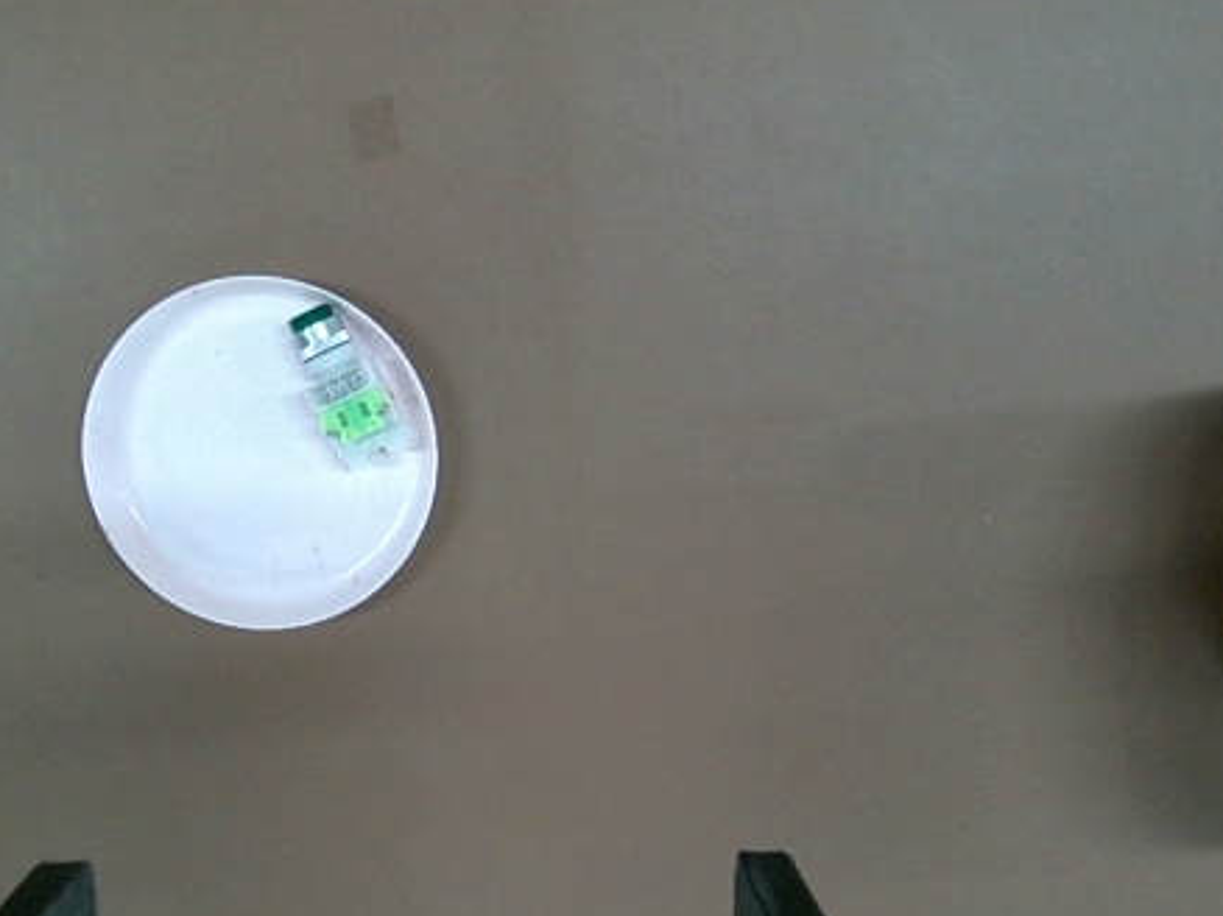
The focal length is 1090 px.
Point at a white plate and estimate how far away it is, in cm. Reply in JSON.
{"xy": [219, 487], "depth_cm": 57.7}
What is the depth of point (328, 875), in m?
0.611
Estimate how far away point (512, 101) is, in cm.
54.5
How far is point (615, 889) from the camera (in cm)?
60.8
